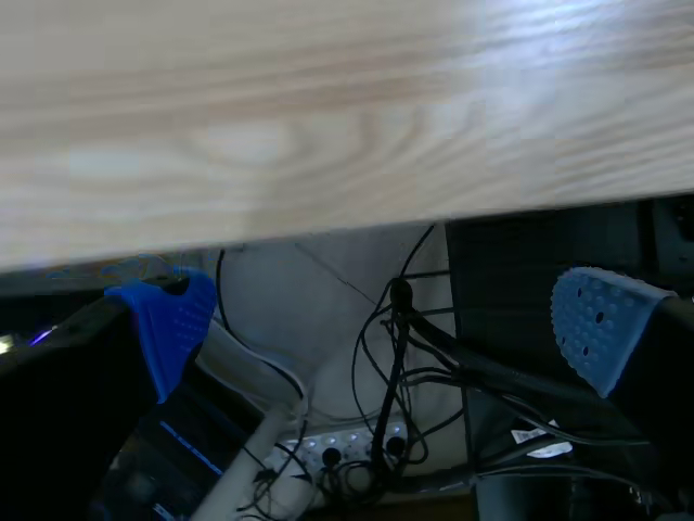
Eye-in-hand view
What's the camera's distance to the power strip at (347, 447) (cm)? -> 84.3 centimeters.
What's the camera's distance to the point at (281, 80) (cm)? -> 12.8 centimeters.
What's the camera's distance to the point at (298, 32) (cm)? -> 12.8 centimeters.
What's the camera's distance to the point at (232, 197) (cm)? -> 13.0 centimeters.
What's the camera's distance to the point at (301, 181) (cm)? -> 12.9 centimeters.
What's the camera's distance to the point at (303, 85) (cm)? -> 12.8 centimeters.
